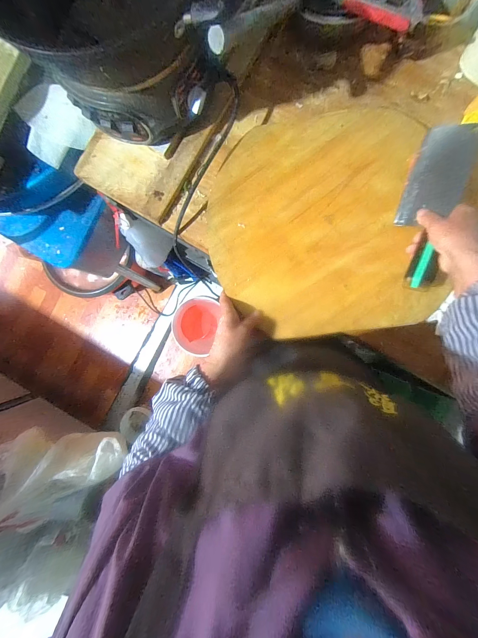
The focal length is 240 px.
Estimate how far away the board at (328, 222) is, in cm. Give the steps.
Edges: (220, 283), (445, 283)
True size ~ 37.5 cm
Size in the image = 445 - 220 = 225 px
Distance from the camera = focal length * true size / size in the image = 240 * 37.5 / 225 = 40.0 cm
